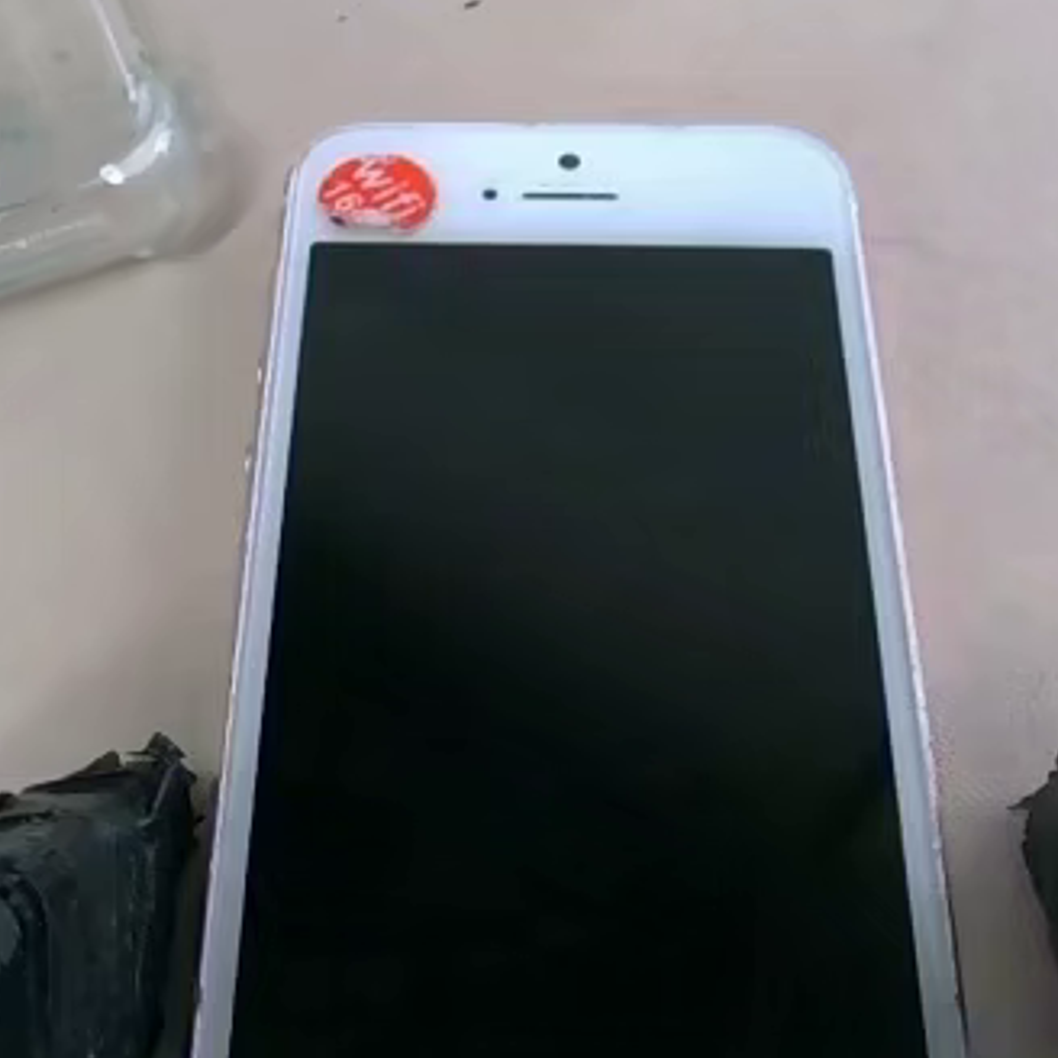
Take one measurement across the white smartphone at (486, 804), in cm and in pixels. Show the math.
Actual size ~ 5.1 cm
Edge pixels: (220, 804), (930, 804)
Size in pixels = 930 - 220 = 710 px
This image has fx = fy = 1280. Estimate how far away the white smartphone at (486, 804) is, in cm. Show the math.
Distance = focal length * actual size / size in pixels = 1280 * 5.1 / 710 = 9.2 cm
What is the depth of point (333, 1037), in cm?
8.3
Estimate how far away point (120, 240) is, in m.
0.122
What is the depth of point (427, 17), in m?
0.134
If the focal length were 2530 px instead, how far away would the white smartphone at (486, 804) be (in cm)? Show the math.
Distance = focal length * actual size / size in pixels = 2530 * 5.1 / 710 = 18.2 cm
